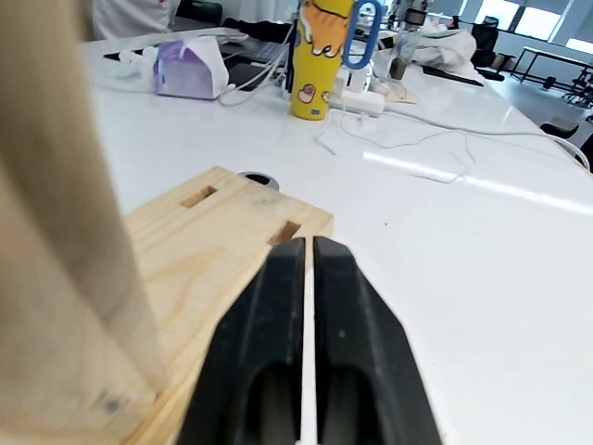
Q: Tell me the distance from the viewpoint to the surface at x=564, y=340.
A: around 214 mm
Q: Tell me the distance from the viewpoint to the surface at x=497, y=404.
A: around 170 mm
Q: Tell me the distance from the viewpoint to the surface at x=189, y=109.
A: around 475 mm
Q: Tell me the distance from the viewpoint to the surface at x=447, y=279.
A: around 247 mm
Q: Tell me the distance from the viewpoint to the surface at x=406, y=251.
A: around 268 mm
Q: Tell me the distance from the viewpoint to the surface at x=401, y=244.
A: around 276 mm
